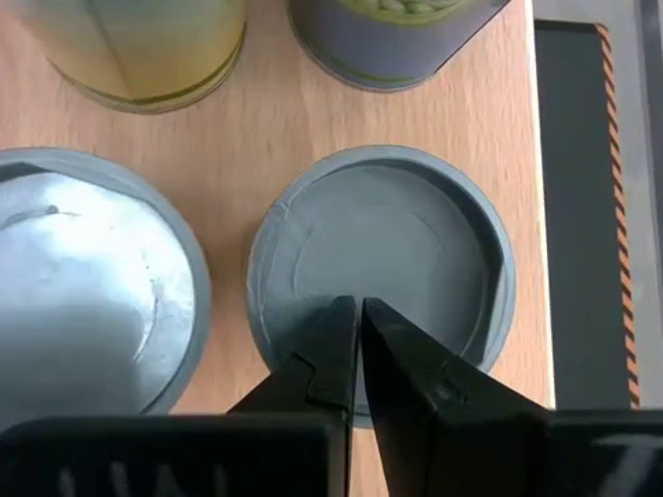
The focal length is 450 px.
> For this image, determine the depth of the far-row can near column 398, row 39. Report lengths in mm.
Somewhere near 140mm.
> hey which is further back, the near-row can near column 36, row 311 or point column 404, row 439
The near-row can near column 36, row 311 is farther.
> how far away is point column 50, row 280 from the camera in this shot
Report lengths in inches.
Close to 3.8in.
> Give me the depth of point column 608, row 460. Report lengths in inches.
About 1.4in from the camera.
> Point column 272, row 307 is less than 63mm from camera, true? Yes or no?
No
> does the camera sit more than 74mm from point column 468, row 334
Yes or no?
Yes
